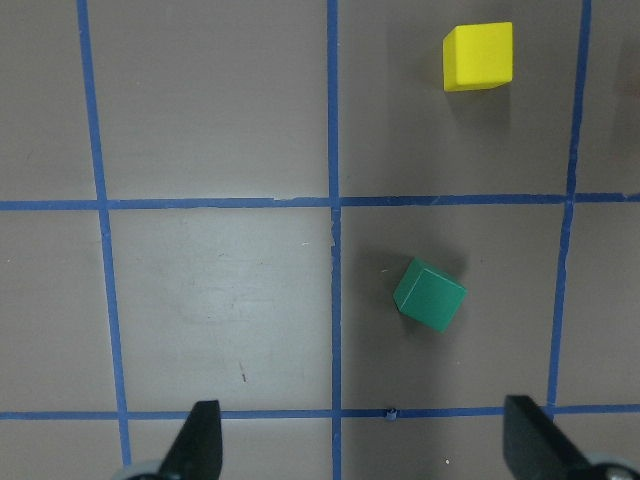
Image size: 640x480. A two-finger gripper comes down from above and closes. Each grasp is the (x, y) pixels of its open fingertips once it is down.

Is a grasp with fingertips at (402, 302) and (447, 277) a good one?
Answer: No

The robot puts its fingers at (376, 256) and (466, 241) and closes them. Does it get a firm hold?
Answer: No

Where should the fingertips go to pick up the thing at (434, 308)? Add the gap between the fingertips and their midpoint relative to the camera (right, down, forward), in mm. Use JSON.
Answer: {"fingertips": [[386, 274], [465, 308]], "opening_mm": 89, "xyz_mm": [105, 51, 471]}

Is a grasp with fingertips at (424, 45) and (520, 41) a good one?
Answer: Yes

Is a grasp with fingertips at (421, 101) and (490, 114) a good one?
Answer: No

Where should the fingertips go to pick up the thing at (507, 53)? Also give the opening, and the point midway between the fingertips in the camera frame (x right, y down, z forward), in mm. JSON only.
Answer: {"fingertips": [[449, 98], [499, 20]], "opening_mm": 82, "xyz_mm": [141, -170, 433]}

